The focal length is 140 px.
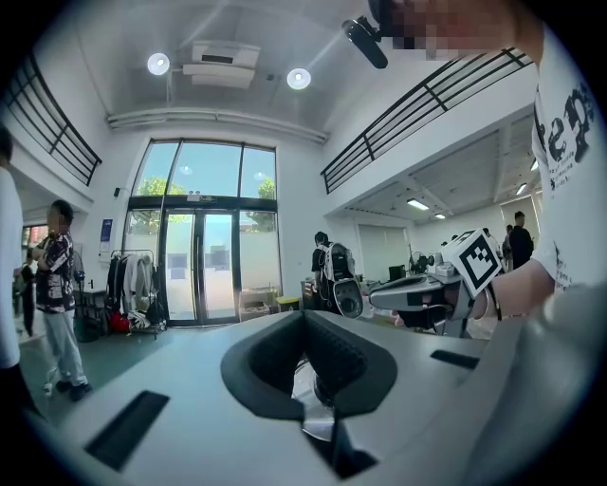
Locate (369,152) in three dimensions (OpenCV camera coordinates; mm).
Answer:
(1489, -2014, 2759)

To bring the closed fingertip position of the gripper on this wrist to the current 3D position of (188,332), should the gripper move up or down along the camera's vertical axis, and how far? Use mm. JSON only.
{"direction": "down", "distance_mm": 1883}

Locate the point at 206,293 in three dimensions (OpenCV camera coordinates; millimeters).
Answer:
(-2258, 1216, 2871)

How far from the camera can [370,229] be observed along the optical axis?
513.9cm

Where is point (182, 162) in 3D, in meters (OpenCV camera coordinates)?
(-3.364, -2.207, 3.002)

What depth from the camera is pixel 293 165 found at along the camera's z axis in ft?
13.579

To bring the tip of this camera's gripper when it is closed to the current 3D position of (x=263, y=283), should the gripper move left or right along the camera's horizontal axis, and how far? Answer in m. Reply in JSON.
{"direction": "left", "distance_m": 1.017}

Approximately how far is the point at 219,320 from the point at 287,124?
568.3 centimetres

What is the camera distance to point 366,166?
9.193ft

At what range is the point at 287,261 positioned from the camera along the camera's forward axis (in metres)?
3.642

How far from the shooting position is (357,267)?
4517 mm

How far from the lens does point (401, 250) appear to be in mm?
5820

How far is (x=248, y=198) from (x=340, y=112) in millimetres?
3830

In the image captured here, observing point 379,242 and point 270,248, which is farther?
point 379,242

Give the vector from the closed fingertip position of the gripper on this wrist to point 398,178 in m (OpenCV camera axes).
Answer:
(1.879, -1.296, 2.288)

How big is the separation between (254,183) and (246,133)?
1.640m

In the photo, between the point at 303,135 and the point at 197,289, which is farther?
the point at 303,135

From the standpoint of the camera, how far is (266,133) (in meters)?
3.809

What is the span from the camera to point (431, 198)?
11.568ft

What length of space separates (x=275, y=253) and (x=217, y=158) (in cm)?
328.3

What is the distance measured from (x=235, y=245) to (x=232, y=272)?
673mm

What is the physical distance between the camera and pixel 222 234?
323.9 centimetres

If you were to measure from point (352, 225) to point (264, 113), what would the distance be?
453.1 centimetres

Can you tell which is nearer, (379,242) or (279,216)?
(279,216)

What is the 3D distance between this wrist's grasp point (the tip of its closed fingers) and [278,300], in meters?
3.132
